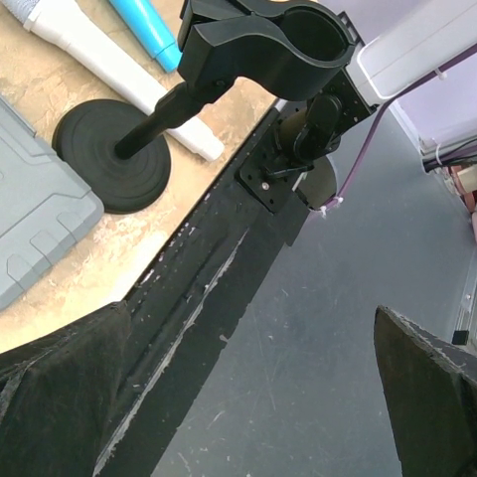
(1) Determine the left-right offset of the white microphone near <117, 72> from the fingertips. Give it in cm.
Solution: 13.6 cm to the left
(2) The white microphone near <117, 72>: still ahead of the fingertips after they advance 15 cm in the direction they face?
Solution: yes
